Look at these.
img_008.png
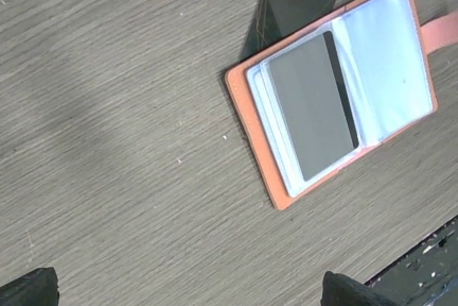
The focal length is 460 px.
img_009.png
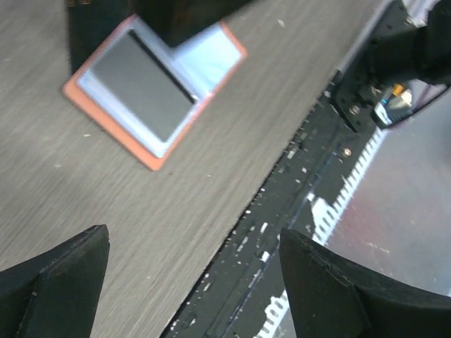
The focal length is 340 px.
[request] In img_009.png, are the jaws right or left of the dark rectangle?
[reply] Right
